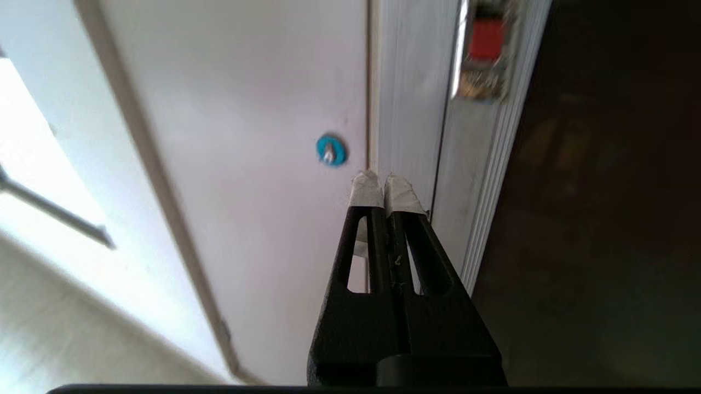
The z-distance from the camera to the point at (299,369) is 916 mm.
